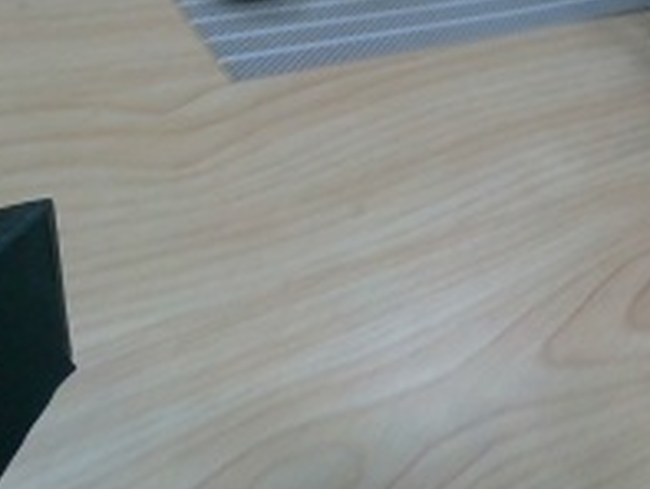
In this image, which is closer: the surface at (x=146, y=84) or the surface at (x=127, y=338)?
the surface at (x=127, y=338)

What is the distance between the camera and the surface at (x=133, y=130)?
21 centimetres

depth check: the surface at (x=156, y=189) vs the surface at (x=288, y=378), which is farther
the surface at (x=156, y=189)

